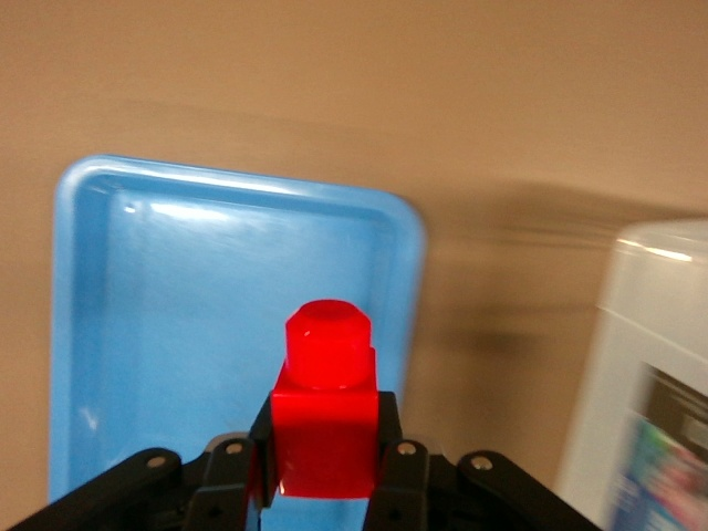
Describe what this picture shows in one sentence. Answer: A black gripper holds a glossy red block with a rounded knob over a blue tray on a tan surface, with part of a white object bearing a colourful picture at the right.
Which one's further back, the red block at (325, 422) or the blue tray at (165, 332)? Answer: the blue tray
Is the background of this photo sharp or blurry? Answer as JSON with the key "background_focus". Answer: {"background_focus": "blurry"}
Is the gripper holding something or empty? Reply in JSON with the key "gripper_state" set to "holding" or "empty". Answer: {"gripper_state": "holding"}
